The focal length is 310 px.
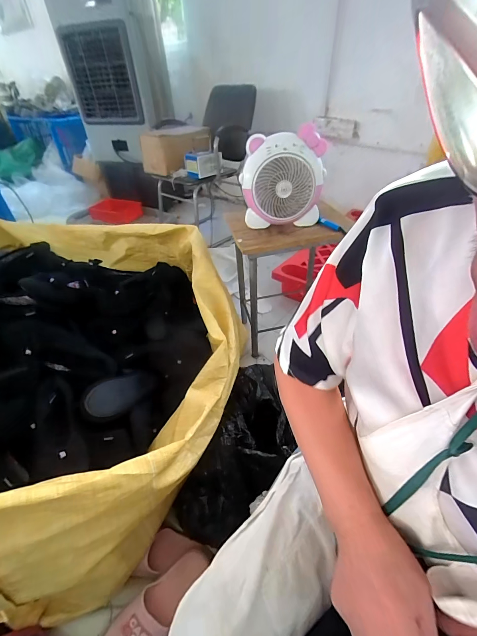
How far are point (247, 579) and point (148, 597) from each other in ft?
1.367

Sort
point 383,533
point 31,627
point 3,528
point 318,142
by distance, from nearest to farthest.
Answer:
1. point 383,533
2. point 3,528
3. point 31,627
4. point 318,142

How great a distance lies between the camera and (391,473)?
281 millimetres

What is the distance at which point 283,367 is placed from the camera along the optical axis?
39.3 cm

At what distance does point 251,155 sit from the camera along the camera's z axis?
2.946 feet

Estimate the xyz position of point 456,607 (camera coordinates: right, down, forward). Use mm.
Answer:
(179, 238, 252)

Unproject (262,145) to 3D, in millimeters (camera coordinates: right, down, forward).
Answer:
(70, -500, 892)

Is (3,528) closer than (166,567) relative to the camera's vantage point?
Yes

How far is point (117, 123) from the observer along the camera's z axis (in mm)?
2255

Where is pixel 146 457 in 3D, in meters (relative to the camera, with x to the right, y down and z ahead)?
(-0.159, 0.241, 0.533)

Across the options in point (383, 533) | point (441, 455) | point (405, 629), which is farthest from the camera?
point (383, 533)

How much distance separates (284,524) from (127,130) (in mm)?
2652

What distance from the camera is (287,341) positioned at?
389 millimetres

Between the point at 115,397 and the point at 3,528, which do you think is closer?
the point at 3,528

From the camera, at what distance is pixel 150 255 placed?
4.678 feet

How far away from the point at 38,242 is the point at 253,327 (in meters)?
1.167

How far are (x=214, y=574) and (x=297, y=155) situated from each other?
97.9cm

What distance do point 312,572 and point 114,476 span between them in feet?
1.044

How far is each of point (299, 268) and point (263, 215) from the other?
581 millimetres

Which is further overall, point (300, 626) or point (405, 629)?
point (300, 626)

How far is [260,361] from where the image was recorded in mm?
1241

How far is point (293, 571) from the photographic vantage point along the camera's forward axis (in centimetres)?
36.4

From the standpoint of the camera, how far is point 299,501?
0.428 m
